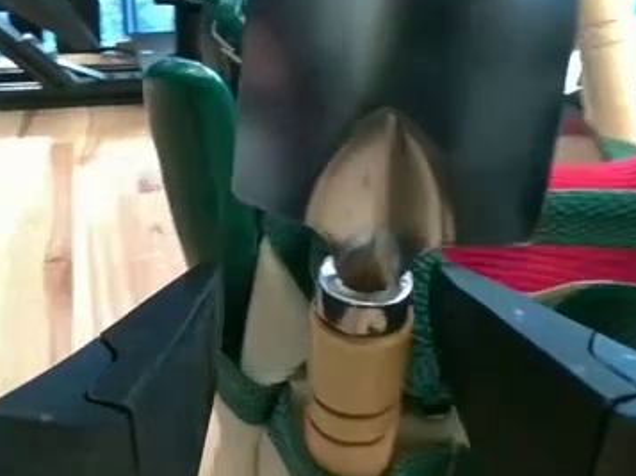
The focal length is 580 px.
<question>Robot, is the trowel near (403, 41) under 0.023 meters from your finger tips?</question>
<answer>No</answer>
